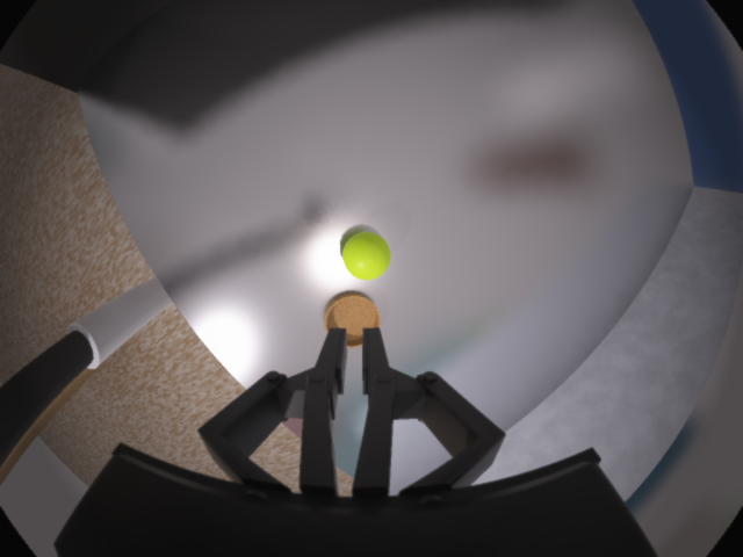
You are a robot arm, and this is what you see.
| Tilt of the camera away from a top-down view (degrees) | 19° |
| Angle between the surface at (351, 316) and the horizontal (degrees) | 0° |
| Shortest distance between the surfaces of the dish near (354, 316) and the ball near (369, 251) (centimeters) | 2.7 cm |
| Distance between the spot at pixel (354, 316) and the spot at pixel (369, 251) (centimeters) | 11.0 cm |
